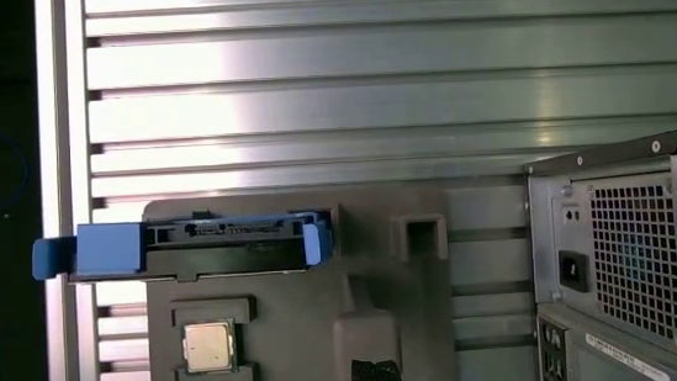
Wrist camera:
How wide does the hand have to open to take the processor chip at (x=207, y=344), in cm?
Around 3.4 centimeters
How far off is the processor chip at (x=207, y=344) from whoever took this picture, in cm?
Around 33.1 centimeters
